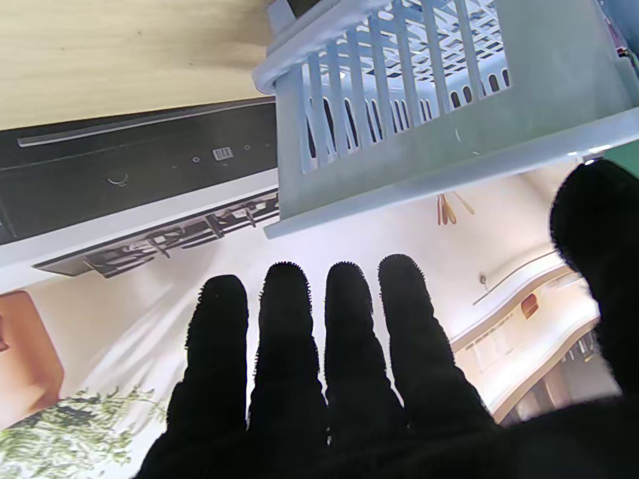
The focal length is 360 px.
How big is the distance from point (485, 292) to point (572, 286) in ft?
1.269

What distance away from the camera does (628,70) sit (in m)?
0.158

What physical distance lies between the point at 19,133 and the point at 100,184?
9.4cm

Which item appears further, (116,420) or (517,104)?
(116,420)

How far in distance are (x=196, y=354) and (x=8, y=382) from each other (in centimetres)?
44.3

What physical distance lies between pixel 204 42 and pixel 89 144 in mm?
226

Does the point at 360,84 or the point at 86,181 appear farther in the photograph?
the point at 86,181

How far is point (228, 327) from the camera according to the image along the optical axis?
11.3 centimetres

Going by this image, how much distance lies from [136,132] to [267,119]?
0.617ft

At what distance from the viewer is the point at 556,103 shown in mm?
166

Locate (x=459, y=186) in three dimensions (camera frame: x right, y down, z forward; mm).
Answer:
(74, -28, 188)

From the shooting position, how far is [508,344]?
829mm

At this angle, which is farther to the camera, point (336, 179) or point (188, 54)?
point (188, 54)

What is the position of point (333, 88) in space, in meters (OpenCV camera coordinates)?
(0.011, -0.112, 0.268)

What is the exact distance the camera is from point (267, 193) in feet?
1.906

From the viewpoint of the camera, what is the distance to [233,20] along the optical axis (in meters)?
0.324

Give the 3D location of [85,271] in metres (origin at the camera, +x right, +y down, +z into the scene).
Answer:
(-0.284, 0.038, 0.464)

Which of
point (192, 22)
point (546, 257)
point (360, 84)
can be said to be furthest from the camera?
point (546, 257)

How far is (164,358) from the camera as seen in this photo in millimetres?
498

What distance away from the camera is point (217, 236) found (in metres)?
0.543

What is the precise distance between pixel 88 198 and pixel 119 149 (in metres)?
0.073

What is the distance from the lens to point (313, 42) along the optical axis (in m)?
0.267

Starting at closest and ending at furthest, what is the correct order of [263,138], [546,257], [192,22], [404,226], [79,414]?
1. [192,22]
2. [79,414]
3. [263,138]
4. [404,226]
5. [546,257]
